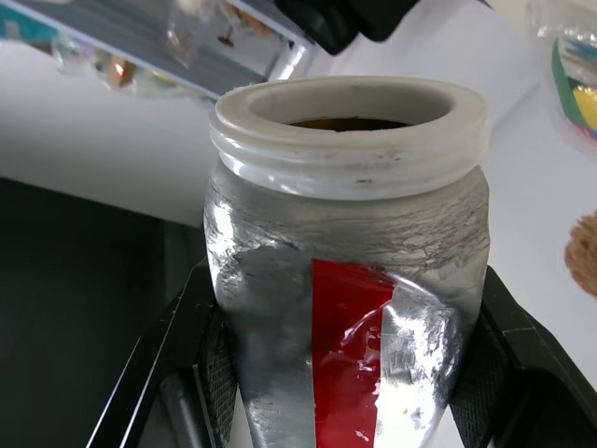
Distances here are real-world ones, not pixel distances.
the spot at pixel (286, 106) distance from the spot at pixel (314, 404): 56 mm
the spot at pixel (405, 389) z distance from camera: 65 mm
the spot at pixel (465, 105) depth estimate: 64 mm
